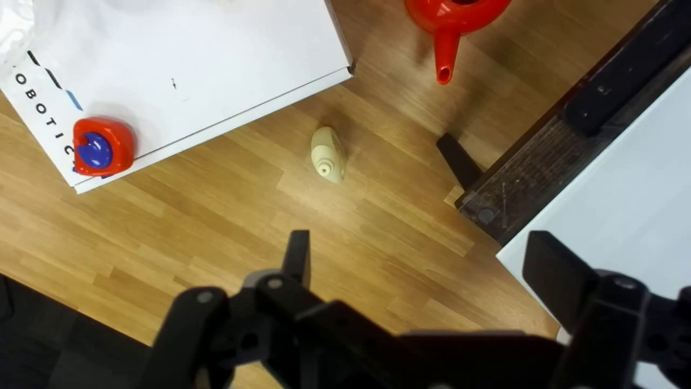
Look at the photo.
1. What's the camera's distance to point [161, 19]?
14.0 inches
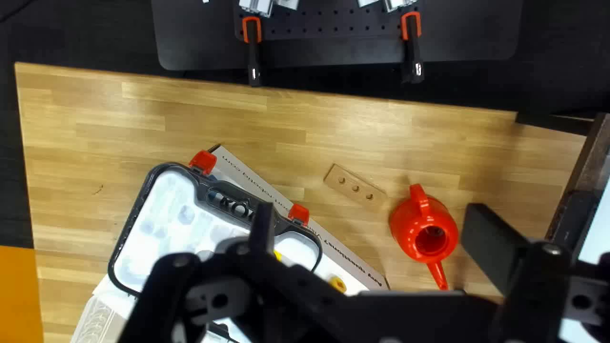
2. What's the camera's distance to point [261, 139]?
25.1 inches
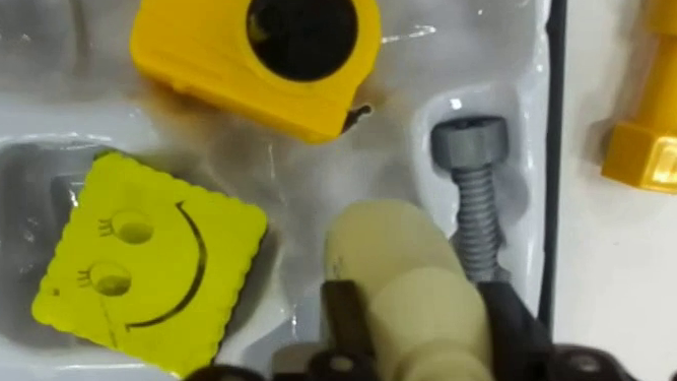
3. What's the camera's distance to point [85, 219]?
7.6 inches
